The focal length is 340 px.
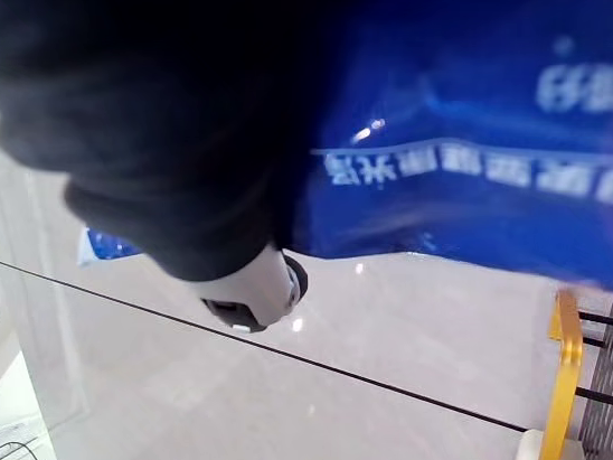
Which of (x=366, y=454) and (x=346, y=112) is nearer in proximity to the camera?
(x=346, y=112)

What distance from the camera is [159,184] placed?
63 millimetres

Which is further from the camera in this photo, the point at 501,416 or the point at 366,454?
the point at 366,454

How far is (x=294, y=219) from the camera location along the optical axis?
0.084m

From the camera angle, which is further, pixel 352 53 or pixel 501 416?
pixel 501 416

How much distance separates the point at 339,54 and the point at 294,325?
398 millimetres

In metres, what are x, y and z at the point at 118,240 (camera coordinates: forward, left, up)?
(0.080, 0.045, -0.002)

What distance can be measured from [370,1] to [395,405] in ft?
1.425

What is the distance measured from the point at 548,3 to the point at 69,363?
32.27 inches

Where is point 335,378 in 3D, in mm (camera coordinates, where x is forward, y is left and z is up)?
(424, -36, -189)

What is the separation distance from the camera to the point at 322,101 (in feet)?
0.221

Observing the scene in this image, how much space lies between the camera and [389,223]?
0.075 metres

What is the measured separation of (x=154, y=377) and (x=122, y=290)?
0.508ft

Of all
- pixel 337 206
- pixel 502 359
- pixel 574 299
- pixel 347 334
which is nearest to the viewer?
pixel 337 206

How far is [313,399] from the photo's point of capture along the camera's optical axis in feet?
1.449

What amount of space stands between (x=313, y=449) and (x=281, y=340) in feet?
0.540

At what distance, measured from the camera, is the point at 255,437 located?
495 millimetres

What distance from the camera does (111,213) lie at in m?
0.068

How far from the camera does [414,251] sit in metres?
0.079

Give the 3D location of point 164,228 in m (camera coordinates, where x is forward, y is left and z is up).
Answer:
(0.071, 0.030, 0.000)

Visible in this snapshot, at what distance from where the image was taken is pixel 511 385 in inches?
13.84

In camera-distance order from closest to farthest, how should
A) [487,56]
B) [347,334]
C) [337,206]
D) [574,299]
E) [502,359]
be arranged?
[487,56]
[337,206]
[574,299]
[502,359]
[347,334]

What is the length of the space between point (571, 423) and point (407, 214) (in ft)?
1.327
